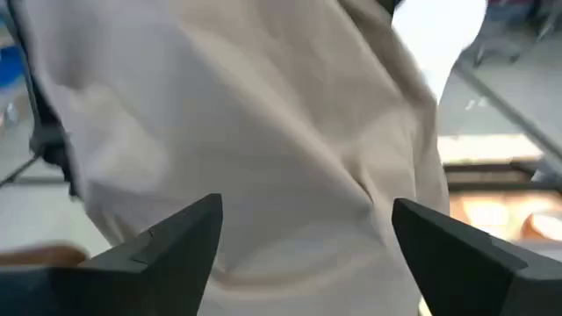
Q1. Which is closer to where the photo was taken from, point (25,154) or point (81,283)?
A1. Point (81,283).

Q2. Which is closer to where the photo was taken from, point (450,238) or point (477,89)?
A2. Point (450,238).

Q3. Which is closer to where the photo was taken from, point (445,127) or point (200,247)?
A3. Point (200,247).

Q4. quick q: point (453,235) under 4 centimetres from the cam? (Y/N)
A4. N.

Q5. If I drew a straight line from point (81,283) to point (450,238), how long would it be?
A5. 8.1 centimetres.

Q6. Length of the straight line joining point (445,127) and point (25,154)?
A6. 326.8 centimetres.

